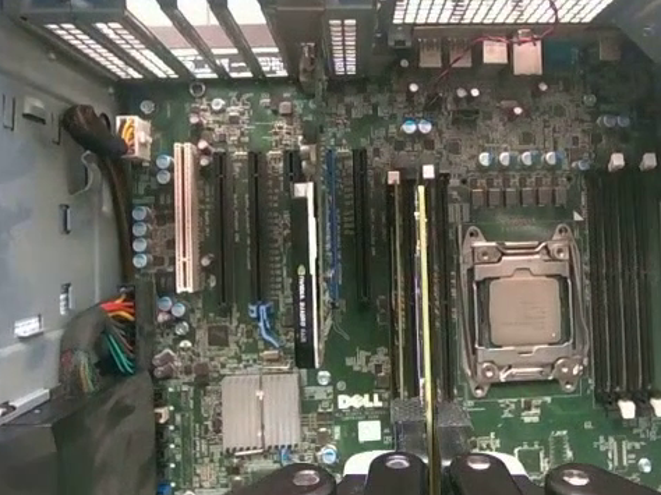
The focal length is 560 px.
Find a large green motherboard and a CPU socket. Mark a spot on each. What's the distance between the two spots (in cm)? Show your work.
Large green motherboard: at (511, 142), depth ≈ 34.2 cm
CPU socket: at (523, 317), depth ≈ 33.1 cm
Offset across the image ≈ 10.6 cm
Depth offset = 34.2 - 33.1 = 1.1 cm
Distance = √(offset across the image² + depth offset²) = √(10.6² + 1.1²) = 10.7 cm
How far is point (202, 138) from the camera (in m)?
0.33
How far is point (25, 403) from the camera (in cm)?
22.3
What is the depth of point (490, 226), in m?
0.34
